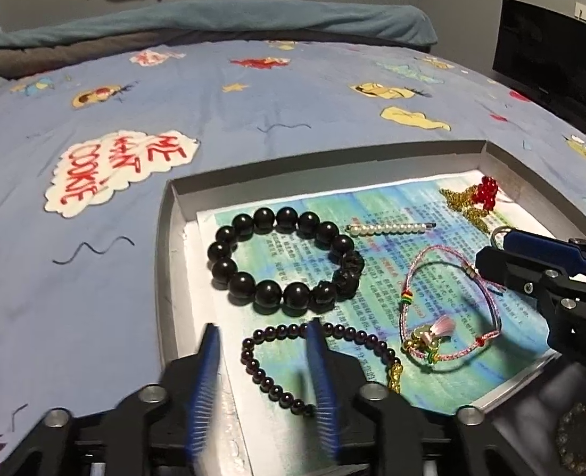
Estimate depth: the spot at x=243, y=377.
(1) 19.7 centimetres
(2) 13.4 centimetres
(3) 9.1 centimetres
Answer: 2
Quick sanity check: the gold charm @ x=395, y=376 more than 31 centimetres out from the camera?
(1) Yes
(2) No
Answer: 2
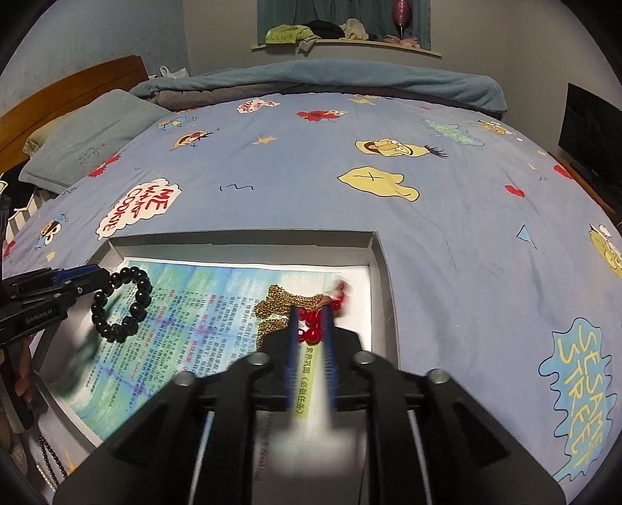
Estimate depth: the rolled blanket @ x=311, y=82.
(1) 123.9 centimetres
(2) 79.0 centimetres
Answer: 2
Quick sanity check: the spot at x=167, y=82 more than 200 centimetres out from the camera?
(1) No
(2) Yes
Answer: 1
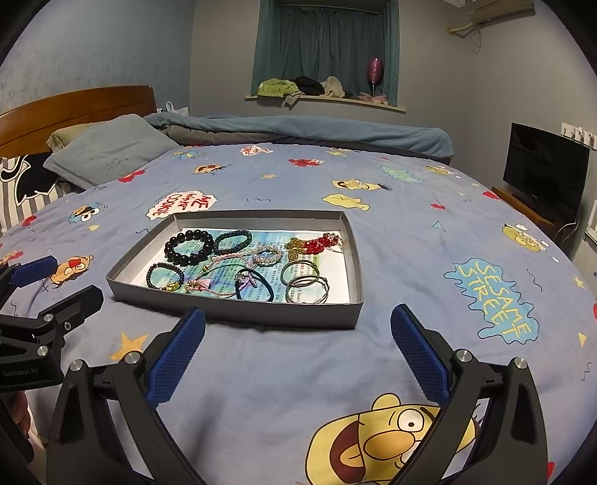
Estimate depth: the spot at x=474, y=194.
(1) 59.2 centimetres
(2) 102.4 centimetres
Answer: 1
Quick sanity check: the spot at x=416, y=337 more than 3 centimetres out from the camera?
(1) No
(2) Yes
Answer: 2
